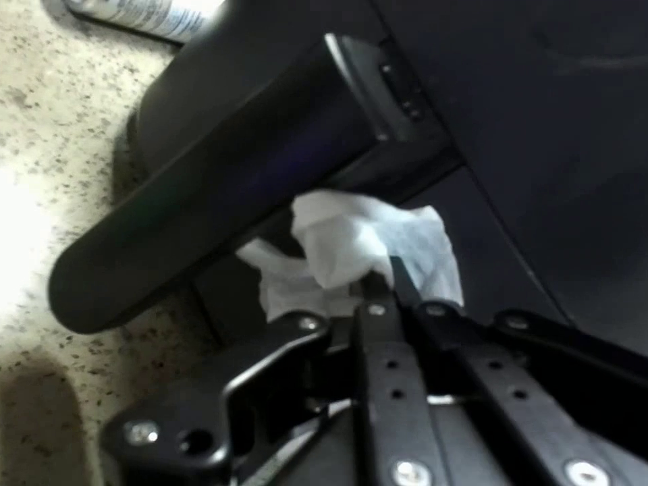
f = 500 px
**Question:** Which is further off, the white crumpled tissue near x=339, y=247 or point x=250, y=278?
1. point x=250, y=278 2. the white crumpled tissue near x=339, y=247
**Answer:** 1.

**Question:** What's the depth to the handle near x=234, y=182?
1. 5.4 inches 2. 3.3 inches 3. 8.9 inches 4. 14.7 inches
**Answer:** 1.

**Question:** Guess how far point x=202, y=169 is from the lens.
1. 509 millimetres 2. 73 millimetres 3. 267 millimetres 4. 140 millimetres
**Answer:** 4.

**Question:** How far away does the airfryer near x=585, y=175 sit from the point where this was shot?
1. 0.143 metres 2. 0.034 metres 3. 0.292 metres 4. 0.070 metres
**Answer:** 1.

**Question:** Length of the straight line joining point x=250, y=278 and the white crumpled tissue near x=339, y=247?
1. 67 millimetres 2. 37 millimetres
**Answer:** 1.

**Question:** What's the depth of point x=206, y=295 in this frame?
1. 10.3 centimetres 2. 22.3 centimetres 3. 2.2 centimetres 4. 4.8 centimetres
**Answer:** 2.

